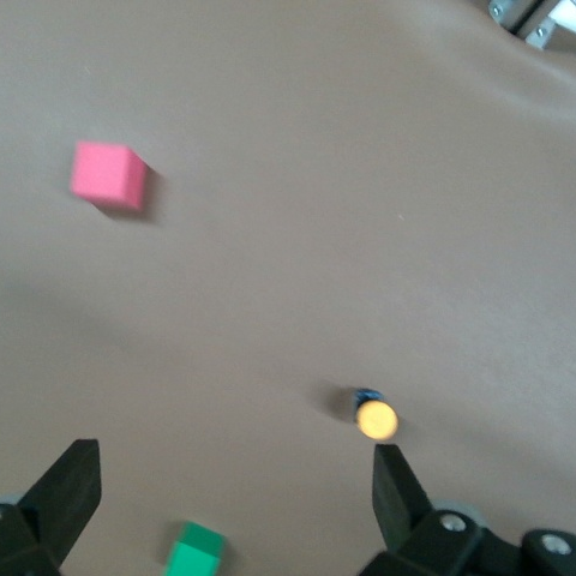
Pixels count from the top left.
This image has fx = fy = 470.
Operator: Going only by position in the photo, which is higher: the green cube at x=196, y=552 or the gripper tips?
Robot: the gripper tips
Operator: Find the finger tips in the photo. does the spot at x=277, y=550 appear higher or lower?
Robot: lower
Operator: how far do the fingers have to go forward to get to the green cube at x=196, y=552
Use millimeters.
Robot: about 324 mm
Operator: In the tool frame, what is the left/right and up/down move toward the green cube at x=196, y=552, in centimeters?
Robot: left by 6.8 cm and down by 25.3 cm
